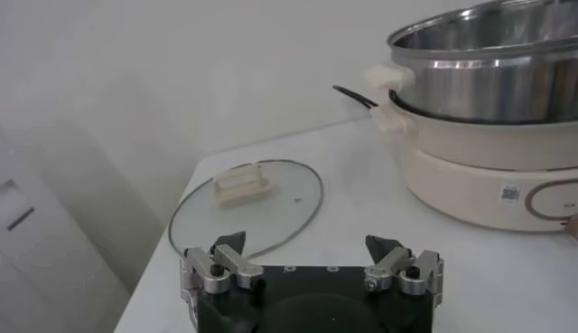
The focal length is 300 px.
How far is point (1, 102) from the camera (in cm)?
66.9
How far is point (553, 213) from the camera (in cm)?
31.1
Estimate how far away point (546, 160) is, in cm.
29.0
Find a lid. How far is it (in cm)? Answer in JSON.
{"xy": [262, 199], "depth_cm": 51.8}
